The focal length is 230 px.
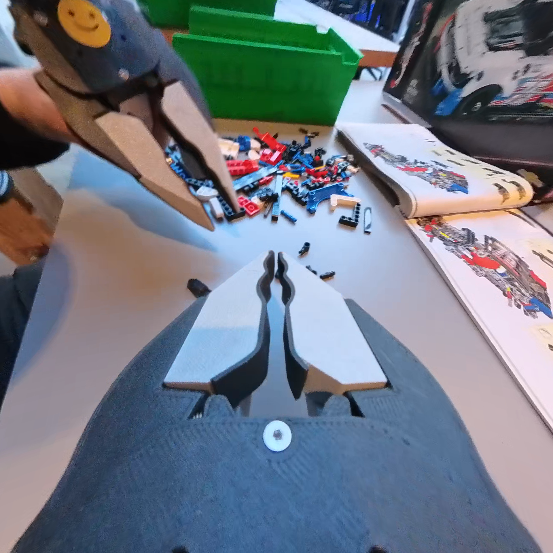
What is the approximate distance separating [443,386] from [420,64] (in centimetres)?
64.6

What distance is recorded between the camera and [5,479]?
132 millimetres

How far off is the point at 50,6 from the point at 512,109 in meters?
0.56

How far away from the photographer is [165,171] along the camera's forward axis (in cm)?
17.2

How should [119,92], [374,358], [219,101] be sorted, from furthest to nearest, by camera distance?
[219,101]
[119,92]
[374,358]

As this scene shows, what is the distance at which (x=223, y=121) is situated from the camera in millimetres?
406

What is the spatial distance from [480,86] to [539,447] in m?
0.53

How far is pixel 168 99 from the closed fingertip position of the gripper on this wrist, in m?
0.14

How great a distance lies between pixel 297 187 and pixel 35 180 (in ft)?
3.13

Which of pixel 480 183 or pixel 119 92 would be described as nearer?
pixel 119 92

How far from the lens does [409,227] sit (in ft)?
0.96

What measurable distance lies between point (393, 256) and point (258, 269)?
8.07 inches

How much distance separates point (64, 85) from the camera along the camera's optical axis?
0.461 ft

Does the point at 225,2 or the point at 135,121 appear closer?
the point at 135,121

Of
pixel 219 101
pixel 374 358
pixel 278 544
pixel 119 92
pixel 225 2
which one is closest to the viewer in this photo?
pixel 278 544

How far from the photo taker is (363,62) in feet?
1.96

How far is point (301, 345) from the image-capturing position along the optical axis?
75 millimetres

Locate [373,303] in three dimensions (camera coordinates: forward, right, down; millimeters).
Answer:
(224, 94, 26)

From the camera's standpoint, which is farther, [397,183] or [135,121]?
[397,183]

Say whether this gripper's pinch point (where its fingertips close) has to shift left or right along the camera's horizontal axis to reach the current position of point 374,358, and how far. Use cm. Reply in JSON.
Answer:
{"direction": "right", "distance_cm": 3.1}

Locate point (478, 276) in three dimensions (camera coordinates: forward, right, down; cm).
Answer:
(25.2, 22.0, 0.0)

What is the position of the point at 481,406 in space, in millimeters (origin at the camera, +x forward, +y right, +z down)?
(179, 158, 101)

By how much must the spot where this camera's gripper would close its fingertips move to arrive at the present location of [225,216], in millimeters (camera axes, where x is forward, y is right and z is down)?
(117, -59, -56)

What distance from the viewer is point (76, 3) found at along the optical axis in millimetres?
141

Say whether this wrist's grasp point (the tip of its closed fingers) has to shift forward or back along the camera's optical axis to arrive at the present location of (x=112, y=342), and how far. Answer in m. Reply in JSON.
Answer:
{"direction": "forward", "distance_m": 0.027}

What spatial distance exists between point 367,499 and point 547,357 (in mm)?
280

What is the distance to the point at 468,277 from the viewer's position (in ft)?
0.82
